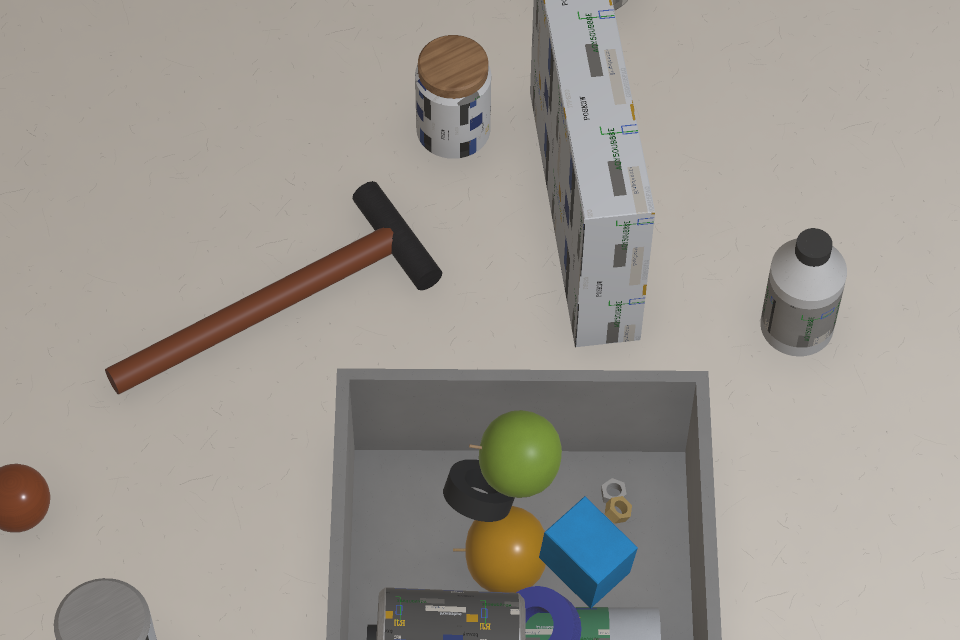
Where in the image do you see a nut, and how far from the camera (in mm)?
[621,506], 2100 mm

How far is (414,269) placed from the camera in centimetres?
221.2

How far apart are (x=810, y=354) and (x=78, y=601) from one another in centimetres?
67.1

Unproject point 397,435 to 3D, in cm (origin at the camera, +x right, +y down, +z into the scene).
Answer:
(-6.9, 9.7, 211.9)

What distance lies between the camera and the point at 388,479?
2126 millimetres

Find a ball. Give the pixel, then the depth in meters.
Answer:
(22, 498), 2.059 meters

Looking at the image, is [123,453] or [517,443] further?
[123,453]

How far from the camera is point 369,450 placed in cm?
214.0

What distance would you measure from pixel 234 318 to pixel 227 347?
0.029 metres

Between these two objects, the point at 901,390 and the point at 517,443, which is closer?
the point at 517,443

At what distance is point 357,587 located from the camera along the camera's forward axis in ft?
6.801

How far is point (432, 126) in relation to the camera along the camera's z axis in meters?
2.263

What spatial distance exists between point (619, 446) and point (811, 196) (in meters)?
0.321

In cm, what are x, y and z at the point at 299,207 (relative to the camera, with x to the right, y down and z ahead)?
(-16.2, -10.1, 227.4)

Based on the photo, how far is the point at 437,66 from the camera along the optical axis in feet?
7.303

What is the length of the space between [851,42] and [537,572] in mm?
651

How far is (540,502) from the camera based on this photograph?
2.115 meters

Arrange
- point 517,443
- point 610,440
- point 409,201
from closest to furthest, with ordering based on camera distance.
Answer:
point 517,443, point 610,440, point 409,201

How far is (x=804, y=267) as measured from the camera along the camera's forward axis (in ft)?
6.920
